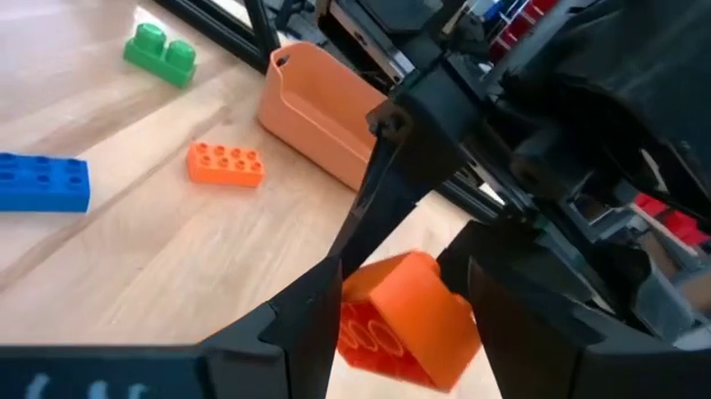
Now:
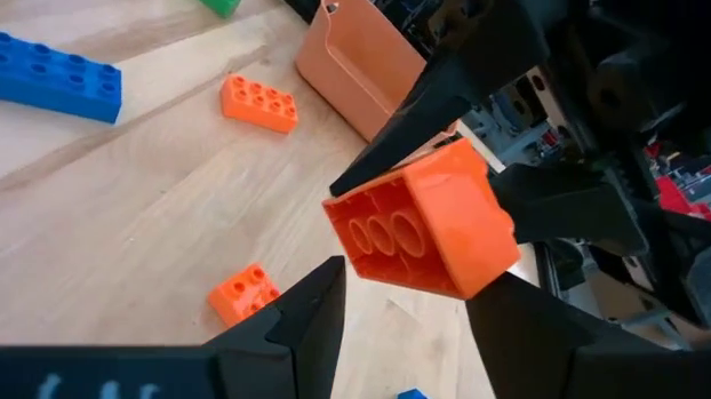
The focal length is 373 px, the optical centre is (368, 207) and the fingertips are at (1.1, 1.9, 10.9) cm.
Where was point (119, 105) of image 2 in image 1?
[88, 194]
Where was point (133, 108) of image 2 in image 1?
[102, 193]
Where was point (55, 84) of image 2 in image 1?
[24, 187]
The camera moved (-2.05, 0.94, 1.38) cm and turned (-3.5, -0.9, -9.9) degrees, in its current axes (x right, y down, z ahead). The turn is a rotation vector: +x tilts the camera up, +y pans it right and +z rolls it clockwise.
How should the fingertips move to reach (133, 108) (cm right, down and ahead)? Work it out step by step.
Same point in image 1: (102, 193)
Lens distortion: small
Corrected for the turn = (102, 193) rotated by (3.5, 0.9, 9.9) degrees = (117, 126)
Disparity in y = 126 - 108 = 18 px
Pixels from centre = 126 - 207 = -81 px
Depth = (focal length × move down - pixels from centre × move ahead) / disparity = (373 × 0.94 - (-81) × 1.38) / 18 = (350.62 - (-111.78)) / 18 = 462.4 / 18 = 25.7 cm
Right of the camera ≈ -16.4 cm
Down from the camera ≈ -6.9 cm
From the fingertips = (right, down, depth) - fingertips = (-16.4, -6.9, 25.7) - (1.1, 1.9, 10.9) = (-17.5, -8.8, 14.8) cm
Between the fingers? no
